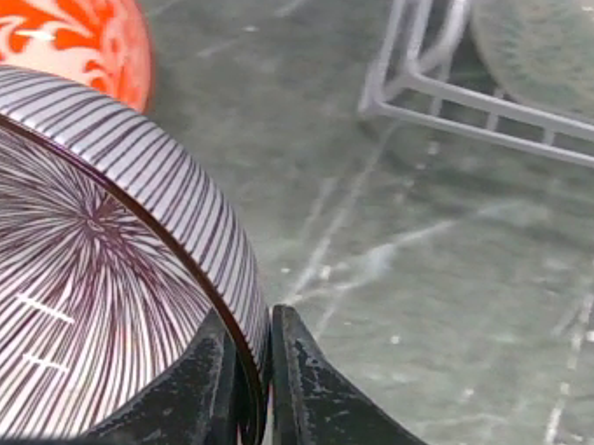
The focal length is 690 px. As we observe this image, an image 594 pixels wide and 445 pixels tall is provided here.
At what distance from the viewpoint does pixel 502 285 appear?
0.352 m

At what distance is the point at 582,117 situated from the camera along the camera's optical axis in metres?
0.294

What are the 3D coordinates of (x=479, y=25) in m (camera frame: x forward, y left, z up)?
(0.296, -0.078, 0.084)

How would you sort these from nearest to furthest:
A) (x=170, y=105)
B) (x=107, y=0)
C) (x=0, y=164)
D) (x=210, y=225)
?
(x=210, y=225) < (x=0, y=164) < (x=107, y=0) < (x=170, y=105)

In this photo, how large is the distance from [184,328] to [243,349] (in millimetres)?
57

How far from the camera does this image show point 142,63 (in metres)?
0.285

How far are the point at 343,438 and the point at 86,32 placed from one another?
0.274 meters

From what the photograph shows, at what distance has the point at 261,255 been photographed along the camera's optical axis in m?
0.339

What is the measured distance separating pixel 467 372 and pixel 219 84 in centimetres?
19.1

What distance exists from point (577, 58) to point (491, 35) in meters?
0.037

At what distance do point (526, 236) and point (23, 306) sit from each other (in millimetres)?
259

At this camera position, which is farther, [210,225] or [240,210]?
[240,210]

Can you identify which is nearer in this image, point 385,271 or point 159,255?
point 159,255

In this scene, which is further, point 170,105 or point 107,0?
point 170,105

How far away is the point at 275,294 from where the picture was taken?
33.9 cm

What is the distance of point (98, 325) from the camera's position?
17.7cm

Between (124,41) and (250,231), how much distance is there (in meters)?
0.108

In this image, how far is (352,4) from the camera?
0.344 metres

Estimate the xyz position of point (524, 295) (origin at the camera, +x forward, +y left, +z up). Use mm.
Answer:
(353, -116, -38)

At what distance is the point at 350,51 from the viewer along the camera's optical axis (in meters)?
0.343

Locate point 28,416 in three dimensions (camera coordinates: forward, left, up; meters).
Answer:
(0.173, 0.069, -0.050)

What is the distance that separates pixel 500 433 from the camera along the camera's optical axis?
35.2 centimetres

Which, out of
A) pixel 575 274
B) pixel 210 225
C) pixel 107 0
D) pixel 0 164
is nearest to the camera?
pixel 210 225
